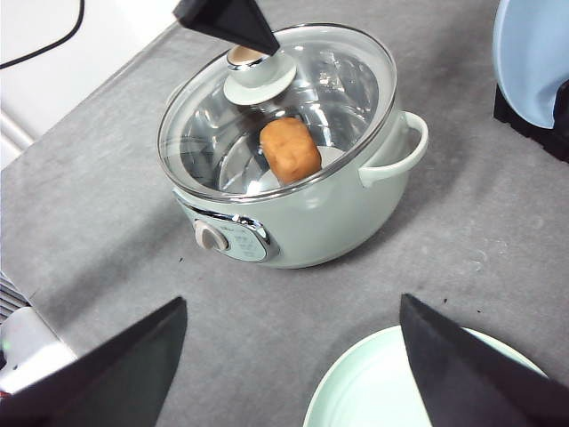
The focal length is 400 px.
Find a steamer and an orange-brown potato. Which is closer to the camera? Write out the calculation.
Steamer: at (356, 200), depth: about 34.4 cm
Orange-brown potato: at (289, 149), depth: about 40.0 cm
Comparison: 34.4 < 40.0
Closer to the camera: steamer
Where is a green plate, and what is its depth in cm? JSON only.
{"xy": [392, 391], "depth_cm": 32.7}
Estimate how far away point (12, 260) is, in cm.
58.0
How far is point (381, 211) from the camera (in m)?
0.381
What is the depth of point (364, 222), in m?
0.373
